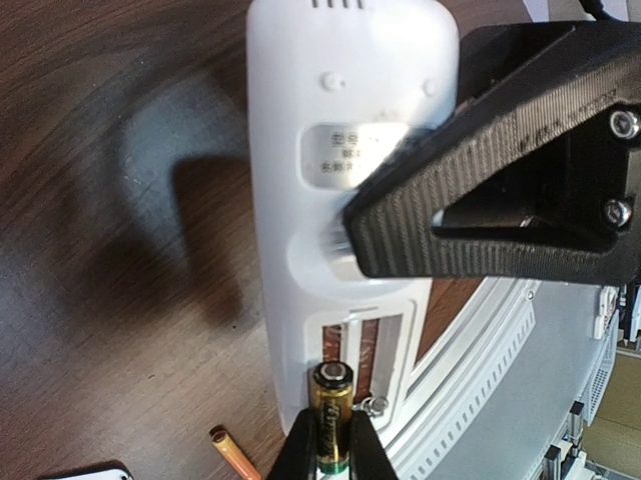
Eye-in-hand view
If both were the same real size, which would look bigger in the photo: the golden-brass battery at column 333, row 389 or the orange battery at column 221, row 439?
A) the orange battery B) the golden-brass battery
B) the golden-brass battery
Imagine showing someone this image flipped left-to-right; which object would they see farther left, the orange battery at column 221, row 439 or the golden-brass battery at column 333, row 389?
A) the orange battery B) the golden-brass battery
B) the golden-brass battery
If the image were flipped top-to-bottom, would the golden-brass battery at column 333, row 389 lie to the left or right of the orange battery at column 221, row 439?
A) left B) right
B) right
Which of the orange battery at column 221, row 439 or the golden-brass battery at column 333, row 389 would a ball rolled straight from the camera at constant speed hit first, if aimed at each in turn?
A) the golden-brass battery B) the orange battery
A) the golden-brass battery
